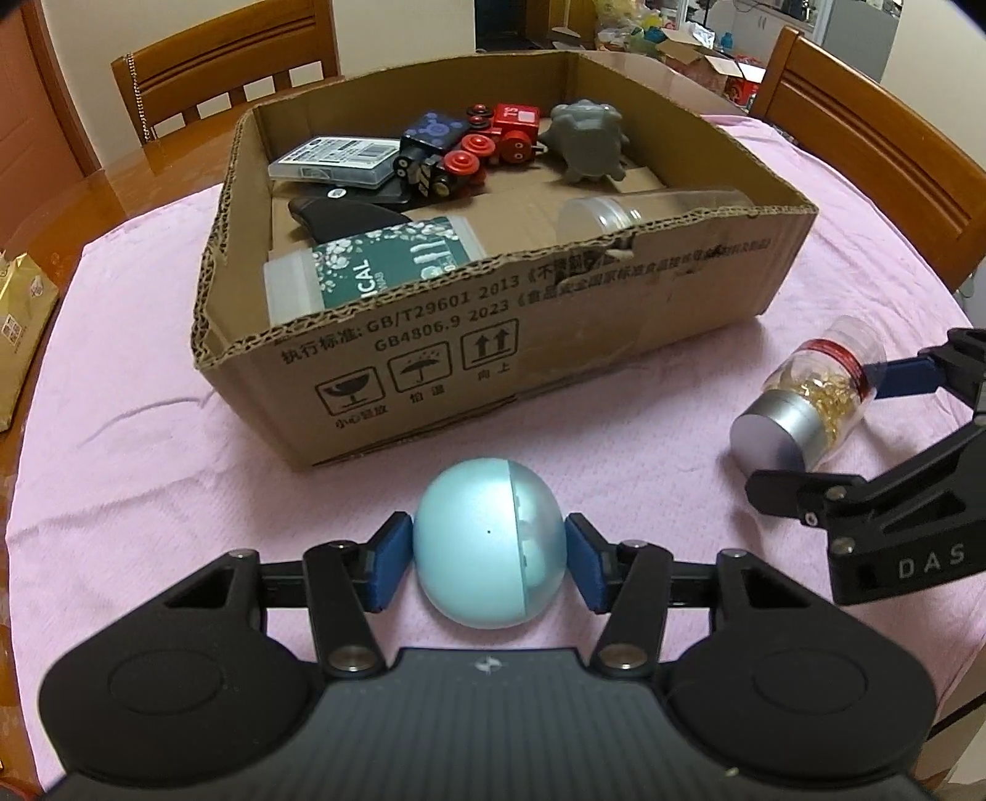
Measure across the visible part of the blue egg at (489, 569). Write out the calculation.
True span ≈ 5.6 cm
Endpoints: (489, 458), (489, 630)
Apparent span = 630 - 458 = 172 px
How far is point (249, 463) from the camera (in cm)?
17.4
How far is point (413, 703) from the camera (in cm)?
5.0
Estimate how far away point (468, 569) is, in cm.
13.1
